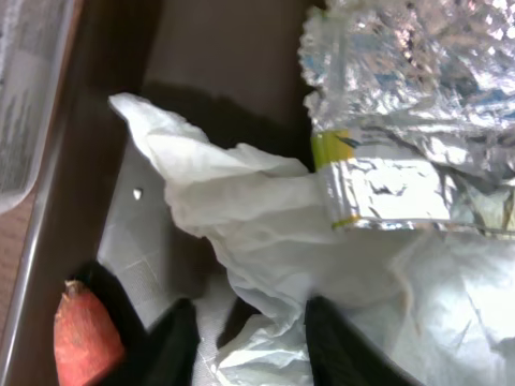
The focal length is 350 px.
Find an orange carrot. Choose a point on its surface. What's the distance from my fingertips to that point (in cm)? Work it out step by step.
Where the fingertips would meet: pixel (244, 317), depth ≈ 9.5 cm
Orange carrot: pixel (88, 346), depth ≈ 9.1 cm
Forward = object depth - fingertip depth = 9.1 - 9.5 = -0.4 cm
Right of the fingertips ≈ -4.1 cm
Down from the fingertips ≈ 0.6 cm
Straight-line distance = √(forward² + right² + down²) = √((-0.4)² + (-4.1)² + 0.6²) = 4.2 cm
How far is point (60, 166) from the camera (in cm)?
9.0
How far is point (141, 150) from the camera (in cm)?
9.0
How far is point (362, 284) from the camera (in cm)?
9.6
